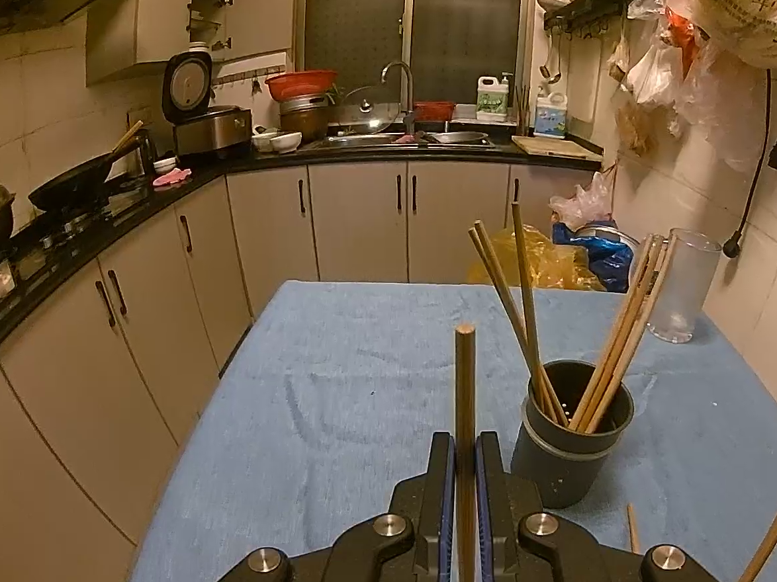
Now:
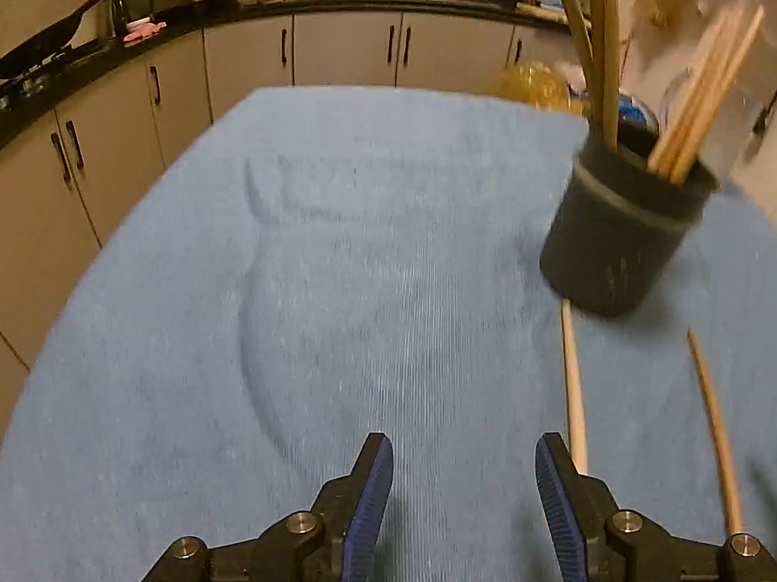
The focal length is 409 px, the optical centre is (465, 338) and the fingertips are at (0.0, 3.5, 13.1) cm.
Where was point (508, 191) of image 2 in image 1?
[492, 395]
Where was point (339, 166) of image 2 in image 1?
[360, 387]
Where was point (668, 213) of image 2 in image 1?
[587, 451]
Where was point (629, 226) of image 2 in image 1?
[562, 460]
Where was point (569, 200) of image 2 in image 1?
[523, 440]
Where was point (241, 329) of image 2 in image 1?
[307, 529]
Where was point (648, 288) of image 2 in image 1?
[590, 485]
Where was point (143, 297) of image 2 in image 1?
[231, 498]
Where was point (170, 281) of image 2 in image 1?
[248, 488]
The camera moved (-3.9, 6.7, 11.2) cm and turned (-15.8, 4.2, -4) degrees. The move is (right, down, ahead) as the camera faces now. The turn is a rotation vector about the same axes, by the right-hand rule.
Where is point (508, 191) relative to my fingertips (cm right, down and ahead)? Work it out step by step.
In image 1: (492, 395)
Lens distortion: too large to triangulate
Depth ≈ 31.7 cm
Right of the camera ≈ 3.5 cm
Down from the camera ≈ -12.0 cm
Offset = (right, down, depth) − fingertips = (3.5, -12.0, 31.7) − (0.0, 3.5, 13.1) = (3.5, -15.5, 18.6) cm
If I closed now, would that point be between the fingertips? no
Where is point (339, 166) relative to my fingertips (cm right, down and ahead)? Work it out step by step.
In image 1: (360, 387)
Lens distortion: too large to triangulate
Depth ≈ 30.3 cm
Right of the camera ≈ -10.4 cm
Down from the camera ≈ -14.1 cm
Offset = (right, down, depth) − fingertips = (-10.4, -14.1, 30.3) − (0.0, 3.5, 13.1) = (-10.4, -17.6, 17.2) cm
If I closed now, would that point be between the fingertips? no
